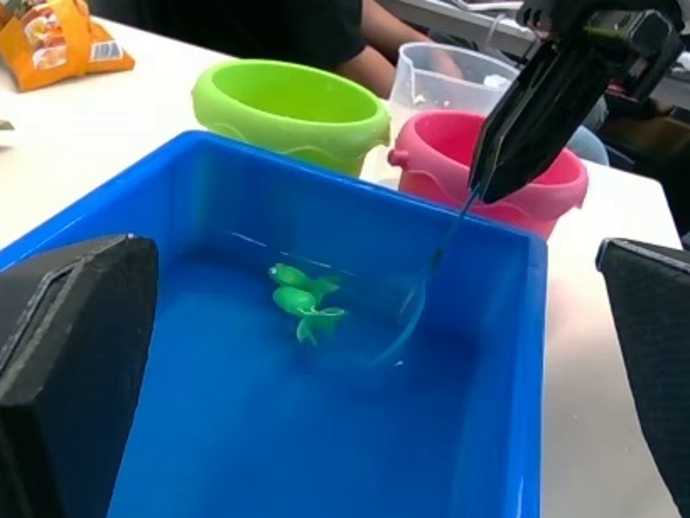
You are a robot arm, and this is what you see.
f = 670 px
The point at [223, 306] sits 342 millimetres from the camera.
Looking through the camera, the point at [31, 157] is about 475 millimetres away.
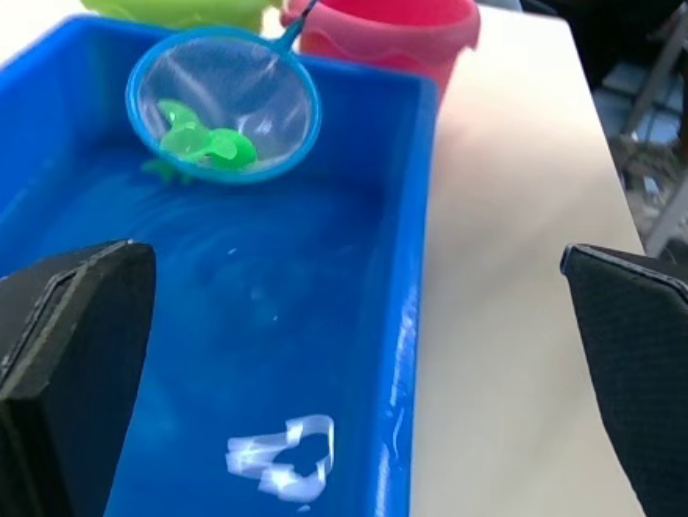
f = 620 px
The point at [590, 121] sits 518 millimetres from the camera.
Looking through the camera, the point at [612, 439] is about 87 millimetres away.
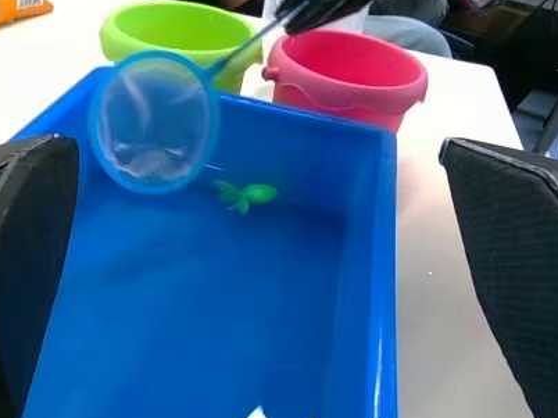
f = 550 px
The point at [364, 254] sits 269 millimetres from the camera.
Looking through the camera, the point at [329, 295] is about 310 millimetres away.
